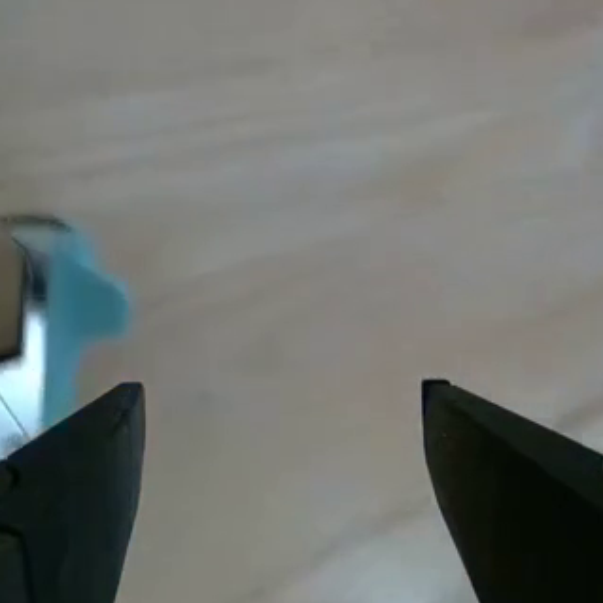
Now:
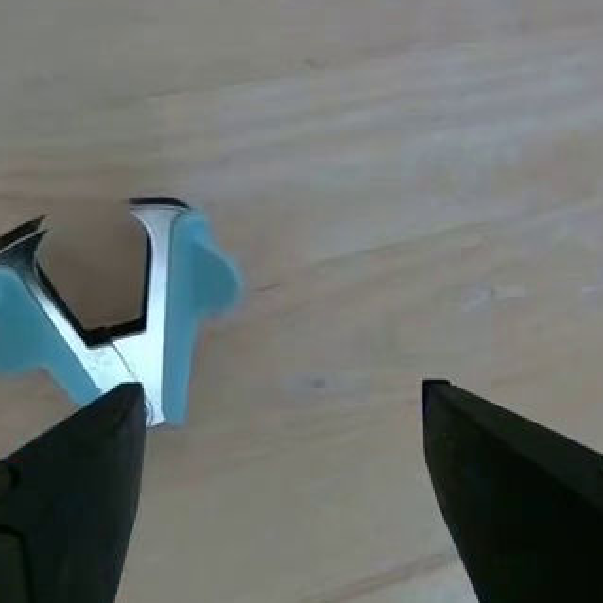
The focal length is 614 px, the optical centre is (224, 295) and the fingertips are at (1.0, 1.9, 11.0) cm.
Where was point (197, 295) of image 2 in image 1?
[81, 322]
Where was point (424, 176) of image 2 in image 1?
[292, 189]
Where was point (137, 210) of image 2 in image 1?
[7, 233]
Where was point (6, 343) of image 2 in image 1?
out of view
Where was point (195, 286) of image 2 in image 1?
[77, 312]
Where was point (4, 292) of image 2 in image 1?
out of view
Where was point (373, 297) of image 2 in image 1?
[254, 307]
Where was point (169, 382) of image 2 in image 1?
[49, 413]
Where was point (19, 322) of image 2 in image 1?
out of view
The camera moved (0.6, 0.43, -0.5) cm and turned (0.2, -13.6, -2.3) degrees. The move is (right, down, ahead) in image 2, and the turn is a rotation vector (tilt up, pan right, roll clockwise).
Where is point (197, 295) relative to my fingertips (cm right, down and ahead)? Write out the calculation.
Same point in image 1: (81, 322)
Lens distortion: small
Corrected for the turn = (81, 322) rotated by (-0.2, 13.6, 2.3) degrees = (228, 321)
Parallax in x = 228 - 197 = 31 px
Pixels from centre = 228 - 224 = 4 px
Depth = (focal length * move right - pixels from centre * move ahead) / parallax = (614 * 0.6 - 4 * (-0.5)) / 31 = (368.4 - (-2)) / 31 = 370.4 / 31 = 11.9 cm
Right of the camera = (x - centre x) * depth / focal length = (197 - 224) * 11.9 / 614 = -0.5 cm
Down from the camera = (y - centre y) * depth / focal length = (295 - 295) * 11.9 / 614 = 0.0 cm
From the fingertips = (right, down, depth) - fingertips = (-0.5, 0.0, 11.9) - (1.0, 1.9, 11.0) = (-1.5, -1.9, 0.9) cm
If I closed now, would that point be between the fingertips? no
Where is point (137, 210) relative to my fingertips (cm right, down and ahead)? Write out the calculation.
Same point in image 1: (7, 233)
Lens distortion: small
Corrected for the turn = (7, 233) rotated by (-0.2, 13.6, 2.3) degrees = (163, 233)
Parallax in x = 163 - 137 = 26 px
Pixels from centre = 163 - 224 = -61 px
Depth = (focal length * move right - pixels from centre * move ahead) / parallax = (614 * 0.6 - (-61) * (-0.5)) / 26 = (368.4 - 30.5) / 26 = 337.9 / 26 = 13.0 cm
Right of the camera = (x - centre x) * depth / focal length = (137 - 224) * 13.0 / 614 = -1.8 cm
Down from the camera = (y - centre y) * depth / focal length = (210 - 295) * 13.0 / 614 = -1.8 cm
From the fingertips = (right, down, depth) - fingertips = (-1.8, -1.8, 13.0) - (1.0, 1.9, 11.0) = (-2.8, -3.7, 2.0) cm
If I closed now, would that point be between the fingertips? no
